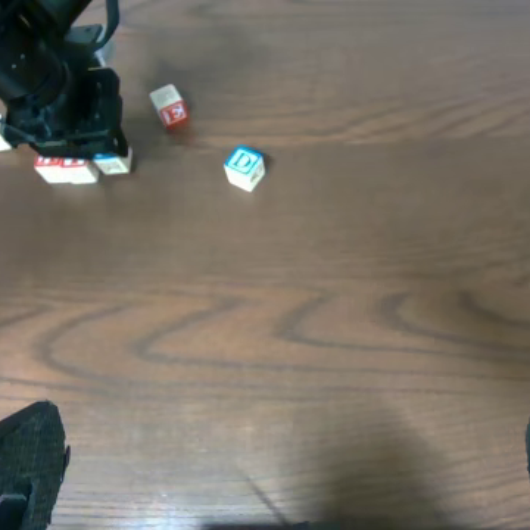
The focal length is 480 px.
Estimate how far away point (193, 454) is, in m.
0.407
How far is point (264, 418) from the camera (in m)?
0.414
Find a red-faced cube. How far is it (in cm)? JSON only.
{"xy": [170, 105], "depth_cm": 53.7}
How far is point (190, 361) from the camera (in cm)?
44.1
